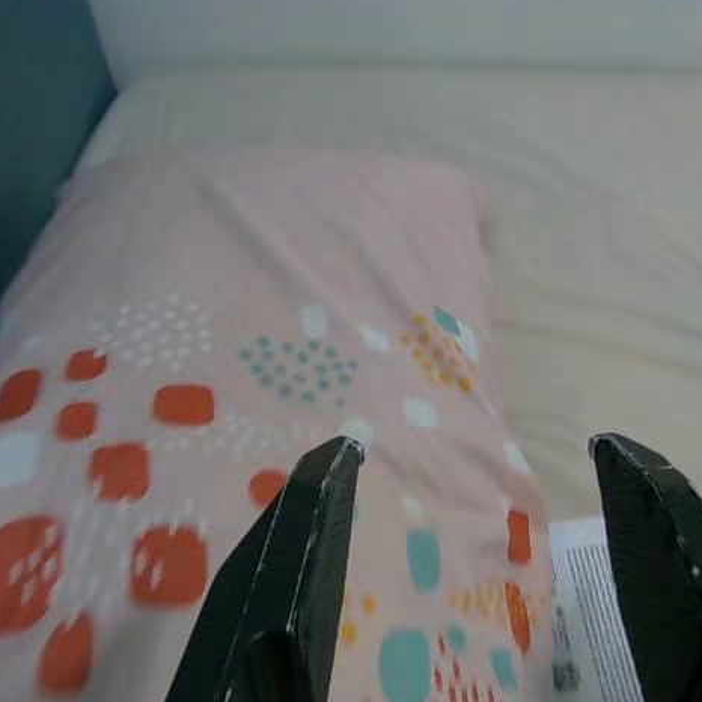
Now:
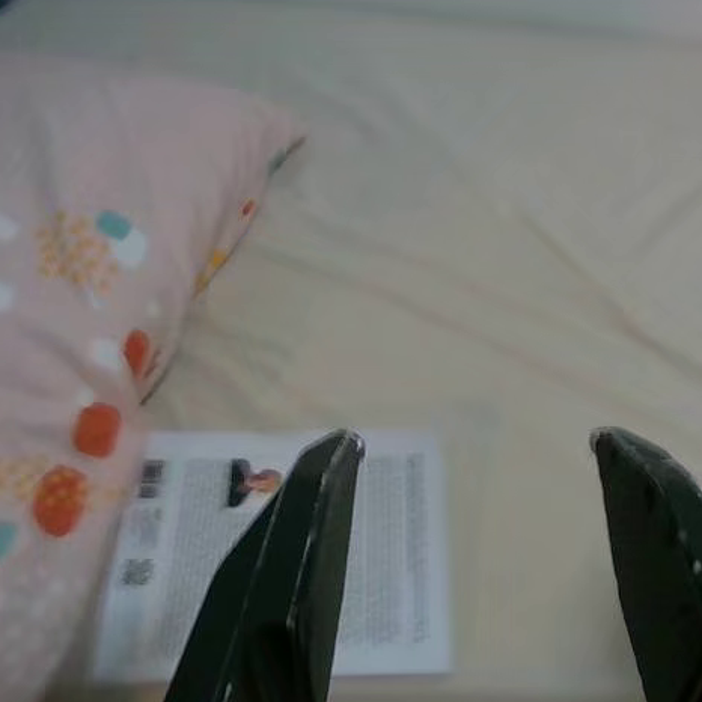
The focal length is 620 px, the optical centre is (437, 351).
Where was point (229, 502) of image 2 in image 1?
hidden
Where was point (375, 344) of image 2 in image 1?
[661, 406]
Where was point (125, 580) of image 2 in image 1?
[559, 688]
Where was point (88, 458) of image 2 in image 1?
[519, 569]
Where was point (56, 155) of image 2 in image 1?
[372, 256]
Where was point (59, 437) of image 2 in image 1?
[501, 552]
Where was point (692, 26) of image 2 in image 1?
out of view
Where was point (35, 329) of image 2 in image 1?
[457, 443]
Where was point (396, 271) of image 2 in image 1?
[639, 329]
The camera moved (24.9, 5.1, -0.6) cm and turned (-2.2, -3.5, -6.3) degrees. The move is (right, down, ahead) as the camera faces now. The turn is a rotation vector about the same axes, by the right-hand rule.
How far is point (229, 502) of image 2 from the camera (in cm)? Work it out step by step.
Same point in image 1: hidden, so can't triangulate
Estimated depth ≈ 38.3 cm
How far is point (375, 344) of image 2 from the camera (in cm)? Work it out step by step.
Same point in image 1: (661, 406)
Lens distortion: small
Corrected for the turn = (661, 406) rotated by (2.2, 3.5, 6.3) degrees = (698, 410)
Shift in x = 698 - 375 = 323 px
Pixels from centre = 698 - 437 = 261 px
Depth = (focal length * move right - pixels from centre * move ahead) / shift = (620 * 24.9 - 261 * (-0.6)) / 323 = (15438 - (-156.6)) / 323 = 15594.6 / 323 = 48.3 cm
